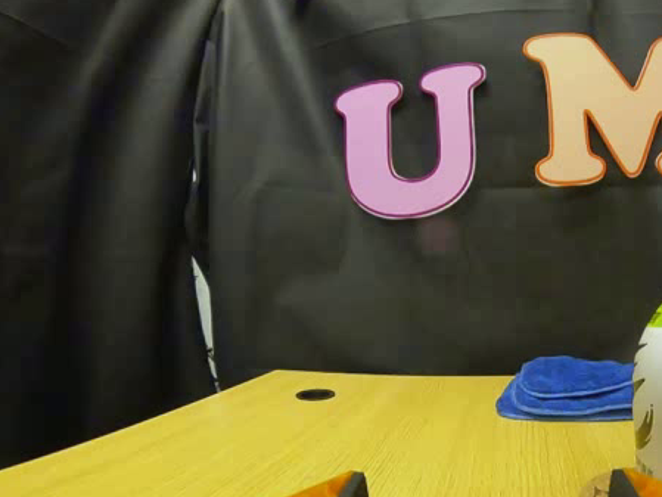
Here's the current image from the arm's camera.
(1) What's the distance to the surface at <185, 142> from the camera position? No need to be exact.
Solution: around 88cm
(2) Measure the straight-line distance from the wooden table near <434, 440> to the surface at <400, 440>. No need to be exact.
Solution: around 3cm
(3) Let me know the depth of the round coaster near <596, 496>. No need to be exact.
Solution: around 24cm
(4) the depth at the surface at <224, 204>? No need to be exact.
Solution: around 86cm
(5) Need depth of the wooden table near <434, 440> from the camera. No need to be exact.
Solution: around 41cm
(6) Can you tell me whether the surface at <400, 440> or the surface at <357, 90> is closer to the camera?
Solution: the surface at <400, 440>
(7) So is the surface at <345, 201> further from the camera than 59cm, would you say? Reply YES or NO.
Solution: YES
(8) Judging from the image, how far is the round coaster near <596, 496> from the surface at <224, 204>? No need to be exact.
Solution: around 77cm
